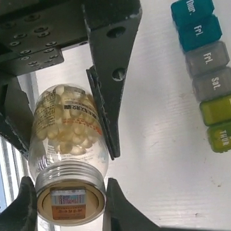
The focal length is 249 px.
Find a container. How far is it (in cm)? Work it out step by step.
Position in the image: (211, 82)
Edge pixels: (210, 73), (218, 97)
Apparent span = √((218 − 210)² + (97 − 73)²) = 25 px
Real span ≈ 2.7 cm
Distance = focal length × real span / apparent span = 249 × 2.7 / 25 = 26.9 cm
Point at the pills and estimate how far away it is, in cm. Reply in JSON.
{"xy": [65, 135], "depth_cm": 14.3}
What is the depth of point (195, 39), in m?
0.267
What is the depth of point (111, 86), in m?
0.134
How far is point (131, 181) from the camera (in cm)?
32.3
